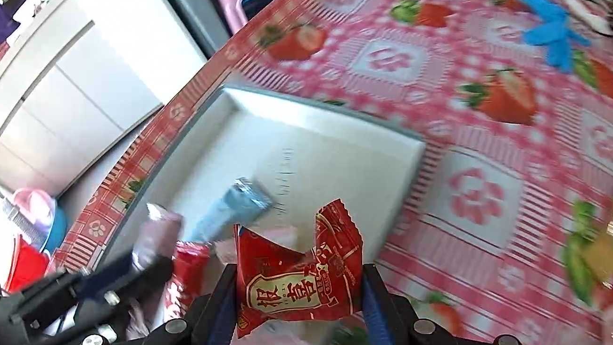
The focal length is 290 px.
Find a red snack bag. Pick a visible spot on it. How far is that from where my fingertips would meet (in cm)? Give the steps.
Where the fingertips would meet: at (302, 277), depth ≈ 12.9 cm
Red snack bag: at (283, 283), depth ≈ 10.1 cm
Forward = object depth - fingertip depth = 10.1 - 12.9 = -2.8 cm
Right of the fingertips ≈ -0.7 cm
Down from the fingertips ≈ -0.6 cm
Distance = √(forward² + right² + down²) = √((-2.8)² + (-0.7)² + (-0.6)²) = 2.9 cm
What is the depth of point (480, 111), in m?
0.215
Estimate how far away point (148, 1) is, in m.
0.792
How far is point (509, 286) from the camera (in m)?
0.151
